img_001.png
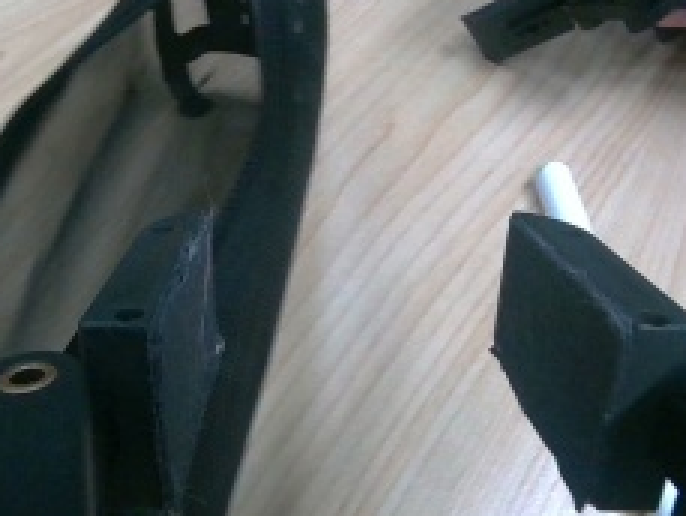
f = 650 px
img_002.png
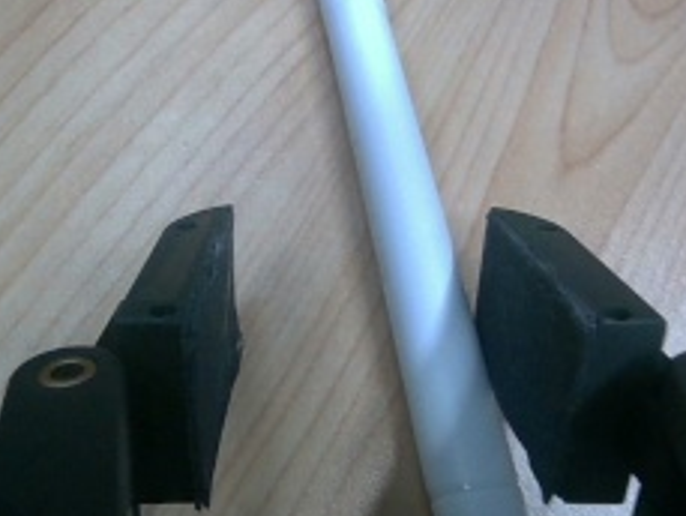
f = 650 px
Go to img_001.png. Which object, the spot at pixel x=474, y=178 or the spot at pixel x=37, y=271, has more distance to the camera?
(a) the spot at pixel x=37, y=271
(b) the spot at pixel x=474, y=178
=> (b)
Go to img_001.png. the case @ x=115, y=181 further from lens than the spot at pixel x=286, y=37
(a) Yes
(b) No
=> (a)
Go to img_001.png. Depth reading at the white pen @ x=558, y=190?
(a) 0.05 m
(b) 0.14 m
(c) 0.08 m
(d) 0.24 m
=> (d)
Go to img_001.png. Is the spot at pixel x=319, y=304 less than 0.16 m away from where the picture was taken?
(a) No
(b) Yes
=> (a)
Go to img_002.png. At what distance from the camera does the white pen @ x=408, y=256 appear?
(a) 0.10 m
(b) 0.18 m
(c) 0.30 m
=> (a)
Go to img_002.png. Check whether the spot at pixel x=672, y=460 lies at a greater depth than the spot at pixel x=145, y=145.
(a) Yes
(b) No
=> (b)
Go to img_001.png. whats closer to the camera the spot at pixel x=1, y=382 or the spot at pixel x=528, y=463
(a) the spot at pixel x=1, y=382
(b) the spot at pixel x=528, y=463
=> (a)
